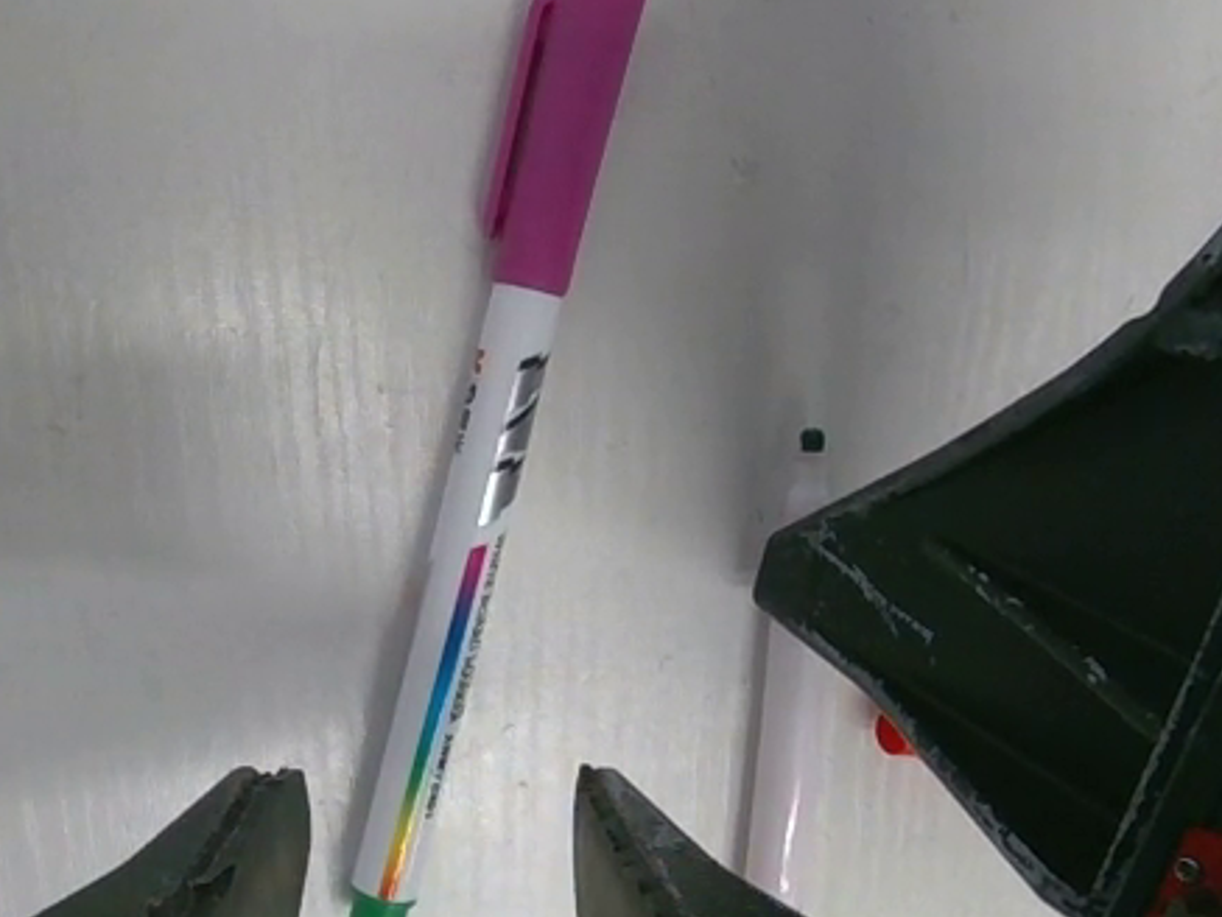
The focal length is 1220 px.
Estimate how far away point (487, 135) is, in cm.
16.7
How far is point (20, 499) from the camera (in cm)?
16.3
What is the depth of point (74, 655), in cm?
17.1
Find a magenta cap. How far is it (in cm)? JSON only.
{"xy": [588, 12], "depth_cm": 15.7}
